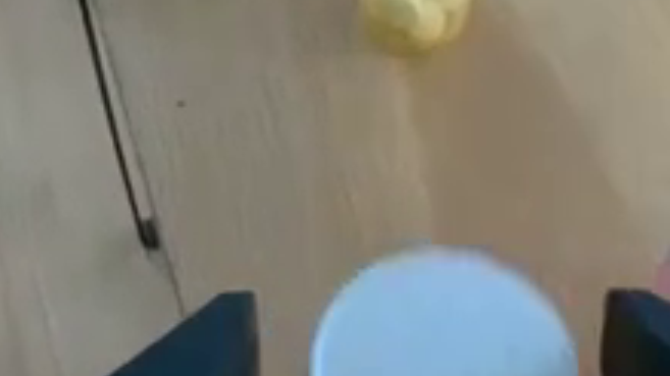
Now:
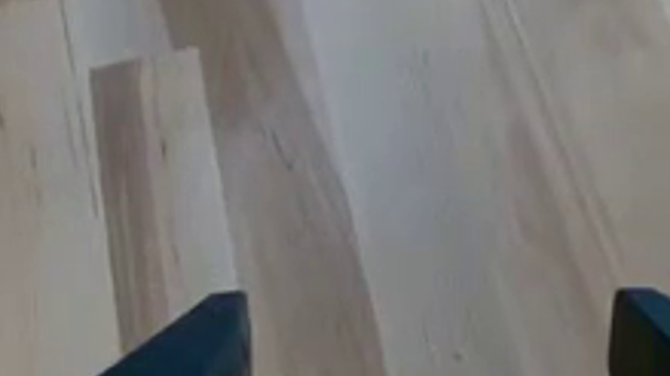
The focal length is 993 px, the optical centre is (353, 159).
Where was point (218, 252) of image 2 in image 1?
out of view
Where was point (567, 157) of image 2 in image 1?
out of view
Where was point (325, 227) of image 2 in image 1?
out of view
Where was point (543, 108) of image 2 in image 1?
out of view
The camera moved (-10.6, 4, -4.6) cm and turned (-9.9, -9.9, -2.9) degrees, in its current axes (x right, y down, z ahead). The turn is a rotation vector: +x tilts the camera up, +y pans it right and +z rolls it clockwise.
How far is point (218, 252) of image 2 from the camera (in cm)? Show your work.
Match in image 1: out of view, so can't triangulate
Estimated depth ≈ 35.1 cm
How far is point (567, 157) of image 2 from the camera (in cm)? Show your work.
Match in image 1: out of view, so can't triangulate
Estimated depth ≈ 35.7 cm
